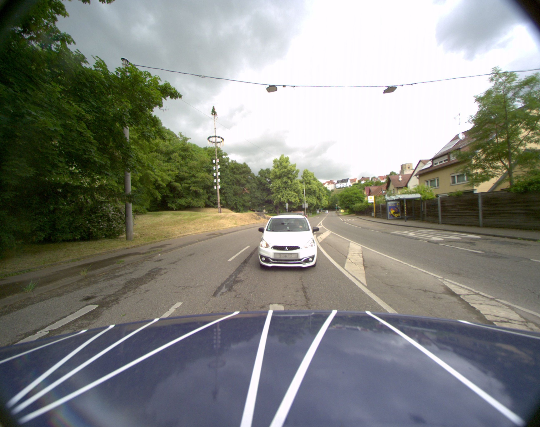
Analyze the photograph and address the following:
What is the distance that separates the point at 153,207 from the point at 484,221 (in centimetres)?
4574

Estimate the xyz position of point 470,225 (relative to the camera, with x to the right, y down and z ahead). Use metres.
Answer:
(12.63, 0.59, 11.99)

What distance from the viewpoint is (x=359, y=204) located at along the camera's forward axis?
41.6 metres

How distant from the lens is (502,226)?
33.6 feet

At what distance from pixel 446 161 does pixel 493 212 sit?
2002cm

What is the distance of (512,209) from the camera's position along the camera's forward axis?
384 inches

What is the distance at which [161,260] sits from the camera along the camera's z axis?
729 centimetres

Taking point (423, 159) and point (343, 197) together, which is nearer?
point (423, 159)

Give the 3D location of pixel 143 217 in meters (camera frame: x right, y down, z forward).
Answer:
(-14.29, 0.21, 21.27)

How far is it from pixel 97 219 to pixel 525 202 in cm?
2190

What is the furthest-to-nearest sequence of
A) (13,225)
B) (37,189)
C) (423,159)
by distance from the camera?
(423,159)
(37,189)
(13,225)

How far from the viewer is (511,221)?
9.83 m

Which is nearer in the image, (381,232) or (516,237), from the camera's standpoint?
(516,237)

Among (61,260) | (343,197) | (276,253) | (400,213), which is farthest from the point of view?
(343,197)

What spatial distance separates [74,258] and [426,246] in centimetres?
1462

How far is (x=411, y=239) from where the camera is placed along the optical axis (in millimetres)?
10557

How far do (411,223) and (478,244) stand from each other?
1023 cm

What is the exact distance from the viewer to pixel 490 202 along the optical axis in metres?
10.8

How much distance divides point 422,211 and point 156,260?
2160 centimetres

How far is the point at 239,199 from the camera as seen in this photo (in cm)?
5962

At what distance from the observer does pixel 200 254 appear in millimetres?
8074

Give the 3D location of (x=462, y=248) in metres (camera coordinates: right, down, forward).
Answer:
(7.76, 1.34, 7.68)
